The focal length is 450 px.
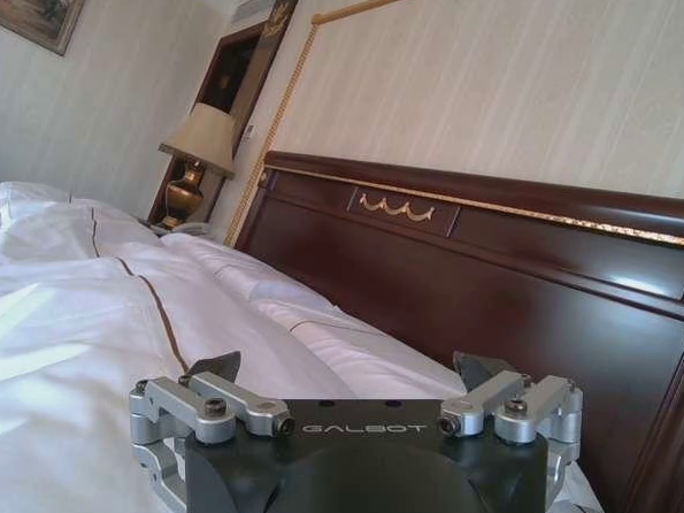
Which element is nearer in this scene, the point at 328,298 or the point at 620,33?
the point at 620,33

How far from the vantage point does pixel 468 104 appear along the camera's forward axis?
146.5 cm

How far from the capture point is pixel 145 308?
40.8cm

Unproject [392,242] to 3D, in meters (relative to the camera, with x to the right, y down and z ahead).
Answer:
(0.162, -0.047, 1.472)

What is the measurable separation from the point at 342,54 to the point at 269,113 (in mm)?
576

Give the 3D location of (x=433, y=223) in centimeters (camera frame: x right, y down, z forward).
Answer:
(27.4, -9.9, 136.0)

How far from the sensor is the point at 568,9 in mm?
1296

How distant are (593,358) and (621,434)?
150 mm

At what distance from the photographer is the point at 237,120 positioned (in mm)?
2788

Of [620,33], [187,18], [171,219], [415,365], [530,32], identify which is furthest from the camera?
[187,18]

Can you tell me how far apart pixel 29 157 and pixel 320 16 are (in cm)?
224.2

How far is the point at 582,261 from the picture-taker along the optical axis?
102.8cm

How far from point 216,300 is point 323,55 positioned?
2.045 meters

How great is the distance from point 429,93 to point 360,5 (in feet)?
2.733

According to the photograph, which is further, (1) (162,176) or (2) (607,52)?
(1) (162,176)

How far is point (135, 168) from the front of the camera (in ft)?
11.363

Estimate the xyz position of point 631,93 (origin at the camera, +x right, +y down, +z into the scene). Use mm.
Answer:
(696, -392, 1098)

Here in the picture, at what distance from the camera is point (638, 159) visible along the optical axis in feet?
3.415

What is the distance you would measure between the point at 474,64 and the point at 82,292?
4.723 feet

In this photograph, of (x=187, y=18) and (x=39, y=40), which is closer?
(x=39, y=40)

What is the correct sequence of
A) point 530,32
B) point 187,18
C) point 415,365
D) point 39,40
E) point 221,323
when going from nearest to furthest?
1. point 221,323
2. point 415,365
3. point 530,32
4. point 39,40
5. point 187,18

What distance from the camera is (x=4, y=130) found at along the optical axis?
9.577 feet

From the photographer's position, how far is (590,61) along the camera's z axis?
120.0 centimetres
